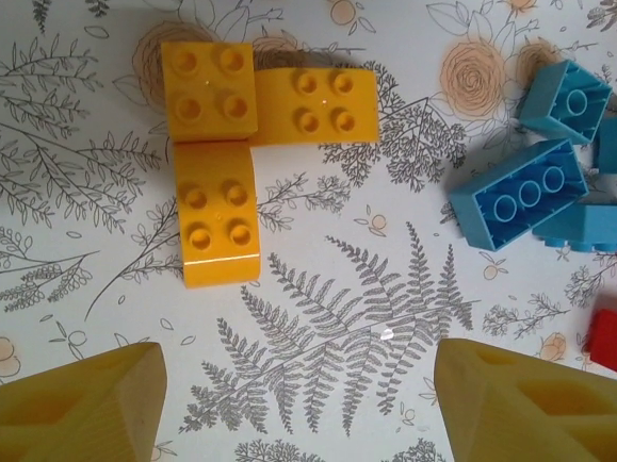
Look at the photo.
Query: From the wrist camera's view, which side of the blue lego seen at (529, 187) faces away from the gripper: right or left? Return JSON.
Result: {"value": "right"}
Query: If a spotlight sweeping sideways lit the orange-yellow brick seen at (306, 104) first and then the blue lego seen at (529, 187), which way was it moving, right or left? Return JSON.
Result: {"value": "right"}
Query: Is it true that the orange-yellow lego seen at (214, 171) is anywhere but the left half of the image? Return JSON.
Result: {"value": "no"}
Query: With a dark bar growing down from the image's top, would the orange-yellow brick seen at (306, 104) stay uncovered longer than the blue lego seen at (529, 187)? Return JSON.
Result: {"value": "no"}
